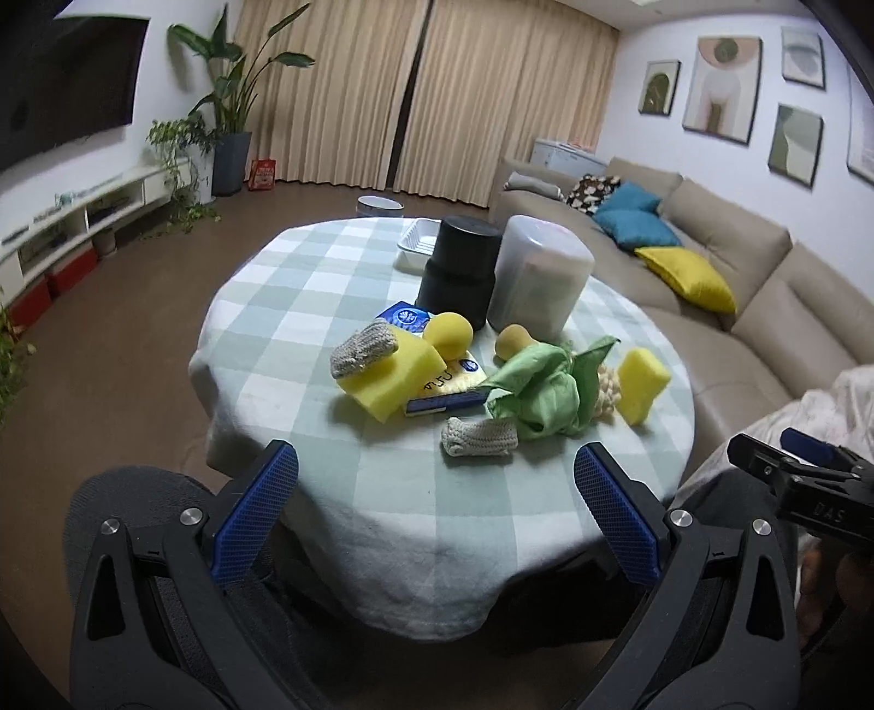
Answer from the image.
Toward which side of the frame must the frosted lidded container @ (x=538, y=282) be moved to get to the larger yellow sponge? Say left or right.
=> Left
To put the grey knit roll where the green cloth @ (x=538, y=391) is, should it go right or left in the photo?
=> Right
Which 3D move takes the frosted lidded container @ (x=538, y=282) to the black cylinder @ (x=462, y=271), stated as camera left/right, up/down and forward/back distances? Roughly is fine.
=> Left: 8cm, then up: 1cm, then back: 0cm
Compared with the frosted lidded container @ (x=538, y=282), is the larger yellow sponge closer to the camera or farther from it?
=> Closer
